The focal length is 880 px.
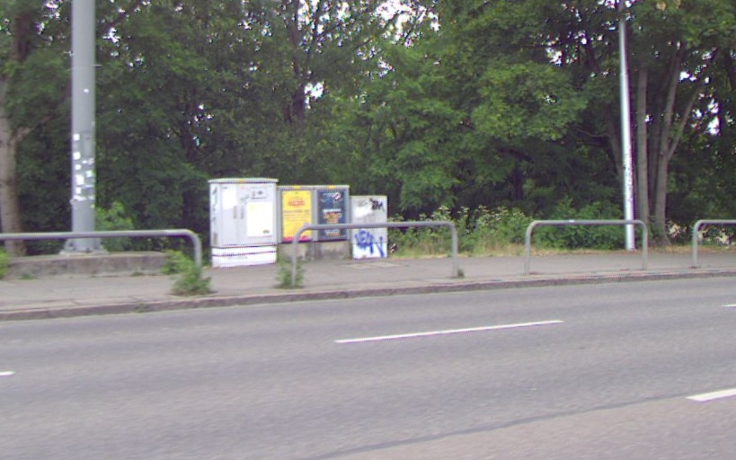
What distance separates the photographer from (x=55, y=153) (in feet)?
87.0

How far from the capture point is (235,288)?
37.5 ft

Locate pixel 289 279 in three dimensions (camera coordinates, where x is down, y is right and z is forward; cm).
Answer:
(66, -111, 1233)

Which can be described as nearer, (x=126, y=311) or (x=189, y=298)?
(x=126, y=311)

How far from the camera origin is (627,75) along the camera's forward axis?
75.2ft

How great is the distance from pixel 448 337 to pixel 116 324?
11.1 feet

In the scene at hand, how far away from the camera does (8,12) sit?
587 inches

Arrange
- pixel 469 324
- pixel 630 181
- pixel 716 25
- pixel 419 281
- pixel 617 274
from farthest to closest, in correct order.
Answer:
pixel 630 181
pixel 716 25
pixel 617 274
pixel 419 281
pixel 469 324

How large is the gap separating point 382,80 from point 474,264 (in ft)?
39.6

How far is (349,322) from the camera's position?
30.4ft

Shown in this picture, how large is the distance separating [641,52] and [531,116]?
284 cm

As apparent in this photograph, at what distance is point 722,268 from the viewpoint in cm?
1699

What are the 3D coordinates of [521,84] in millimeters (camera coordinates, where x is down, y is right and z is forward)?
(-3518, 3763, 22413)

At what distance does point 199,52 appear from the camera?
27.0m

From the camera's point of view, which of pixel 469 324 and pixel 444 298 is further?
pixel 444 298

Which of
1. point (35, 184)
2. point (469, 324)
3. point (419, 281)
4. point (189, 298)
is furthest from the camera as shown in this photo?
point (35, 184)

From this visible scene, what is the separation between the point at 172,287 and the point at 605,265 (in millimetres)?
8044

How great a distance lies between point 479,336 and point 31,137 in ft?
69.5

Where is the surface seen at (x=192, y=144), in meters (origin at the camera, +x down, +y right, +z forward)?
(-2.77, -5.95, 29.34)

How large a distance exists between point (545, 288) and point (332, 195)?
16.1ft

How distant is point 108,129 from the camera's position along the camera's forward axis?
27.9 metres

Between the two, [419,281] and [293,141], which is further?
[293,141]

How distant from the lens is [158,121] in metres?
25.6
